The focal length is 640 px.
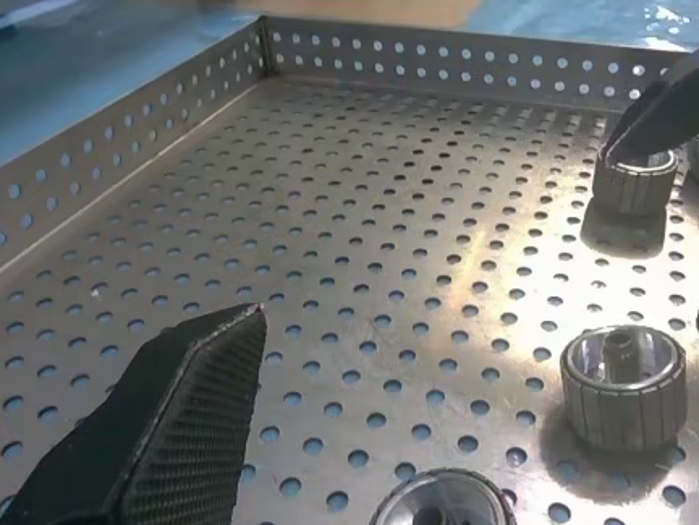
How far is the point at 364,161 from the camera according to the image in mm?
337

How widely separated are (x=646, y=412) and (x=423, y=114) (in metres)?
0.25

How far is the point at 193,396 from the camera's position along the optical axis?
76 millimetres

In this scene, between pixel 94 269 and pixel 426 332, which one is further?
pixel 94 269

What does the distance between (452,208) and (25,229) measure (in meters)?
0.19

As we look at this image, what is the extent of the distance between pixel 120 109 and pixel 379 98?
156 mm

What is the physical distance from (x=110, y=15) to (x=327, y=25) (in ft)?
0.90

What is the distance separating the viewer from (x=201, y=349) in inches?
3.21

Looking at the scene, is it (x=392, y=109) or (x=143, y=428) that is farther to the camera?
(x=392, y=109)

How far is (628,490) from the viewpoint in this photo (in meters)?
0.17

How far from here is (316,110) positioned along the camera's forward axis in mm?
392

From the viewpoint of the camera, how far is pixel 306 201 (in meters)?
0.31

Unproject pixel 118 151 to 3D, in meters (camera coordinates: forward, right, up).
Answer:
(0.330, -0.115, 0.056)

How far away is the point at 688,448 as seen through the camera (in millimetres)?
177

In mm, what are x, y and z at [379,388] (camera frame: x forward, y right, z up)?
(210, 10, -42)

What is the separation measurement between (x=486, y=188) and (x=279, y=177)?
10.6cm

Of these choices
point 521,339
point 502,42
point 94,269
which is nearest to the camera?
point 521,339

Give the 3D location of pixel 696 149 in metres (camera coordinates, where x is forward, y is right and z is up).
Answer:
(0.297, 0.172, 0.056)

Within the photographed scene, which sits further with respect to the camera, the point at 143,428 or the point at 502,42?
the point at 502,42

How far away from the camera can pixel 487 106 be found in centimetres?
38.5

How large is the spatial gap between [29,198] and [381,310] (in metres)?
0.16

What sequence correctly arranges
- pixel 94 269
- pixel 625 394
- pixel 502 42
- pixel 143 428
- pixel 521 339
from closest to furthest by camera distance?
pixel 143 428 < pixel 625 394 < pixel 521 339 < pixel 94 269 < pixel 502 42

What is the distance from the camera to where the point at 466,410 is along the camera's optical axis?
0.20m
